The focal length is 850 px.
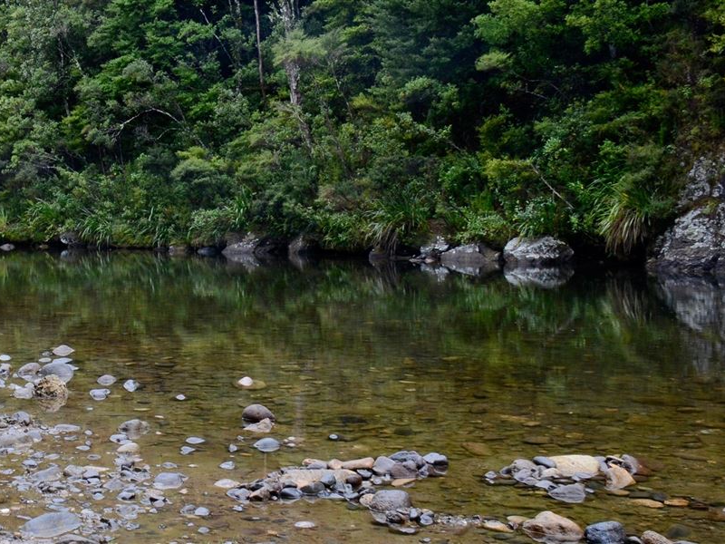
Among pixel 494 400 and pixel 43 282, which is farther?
pixel 43 282

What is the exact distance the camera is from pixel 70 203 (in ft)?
98.8

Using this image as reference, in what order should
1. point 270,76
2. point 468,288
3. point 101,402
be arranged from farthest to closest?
point 270,76, point 468,288, point 101,402

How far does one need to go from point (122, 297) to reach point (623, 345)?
29.9ft

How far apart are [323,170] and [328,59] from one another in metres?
3.31

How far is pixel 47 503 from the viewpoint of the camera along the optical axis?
15.0 ft

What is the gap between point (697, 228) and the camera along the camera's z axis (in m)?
17.7

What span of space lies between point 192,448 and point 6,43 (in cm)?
3283

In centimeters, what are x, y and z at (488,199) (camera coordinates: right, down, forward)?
(321, -184, 2173)

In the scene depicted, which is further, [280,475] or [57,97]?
[57,97]

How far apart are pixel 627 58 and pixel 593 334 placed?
40.5ft

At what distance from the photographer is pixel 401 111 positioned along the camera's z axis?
23.8m

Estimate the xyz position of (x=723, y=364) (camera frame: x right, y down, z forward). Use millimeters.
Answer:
(3597, 916, 8424)

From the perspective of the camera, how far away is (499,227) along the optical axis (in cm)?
2091

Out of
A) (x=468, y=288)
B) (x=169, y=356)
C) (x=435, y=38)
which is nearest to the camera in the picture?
(x=169, y=356)

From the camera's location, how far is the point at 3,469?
5171mm

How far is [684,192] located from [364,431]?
46.3 ft

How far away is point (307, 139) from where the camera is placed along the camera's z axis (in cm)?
2536

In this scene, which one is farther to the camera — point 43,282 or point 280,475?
point 43,282

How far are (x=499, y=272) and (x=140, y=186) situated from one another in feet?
48.9

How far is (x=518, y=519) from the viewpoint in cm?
438

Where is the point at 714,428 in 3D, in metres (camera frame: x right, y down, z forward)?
(2.52, 1.12, 6.06)

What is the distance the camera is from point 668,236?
716 inches
